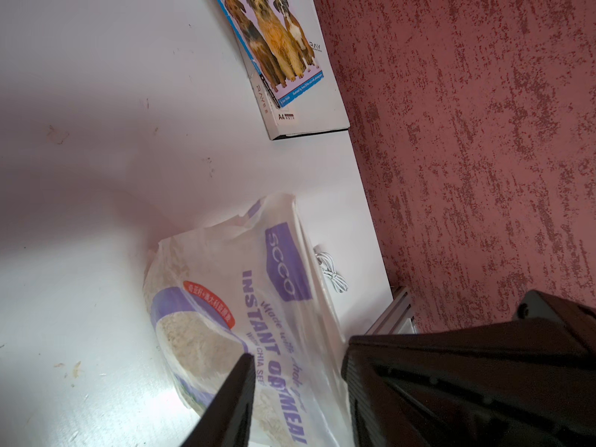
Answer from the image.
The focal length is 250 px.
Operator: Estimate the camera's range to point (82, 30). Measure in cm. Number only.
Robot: 24
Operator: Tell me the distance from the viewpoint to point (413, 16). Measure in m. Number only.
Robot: 0.48
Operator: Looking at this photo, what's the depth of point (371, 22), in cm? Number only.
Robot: 53
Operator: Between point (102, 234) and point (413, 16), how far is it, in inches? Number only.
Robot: 24
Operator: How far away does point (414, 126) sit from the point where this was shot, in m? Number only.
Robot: 0.52
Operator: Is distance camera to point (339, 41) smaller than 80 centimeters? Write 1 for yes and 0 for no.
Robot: 1
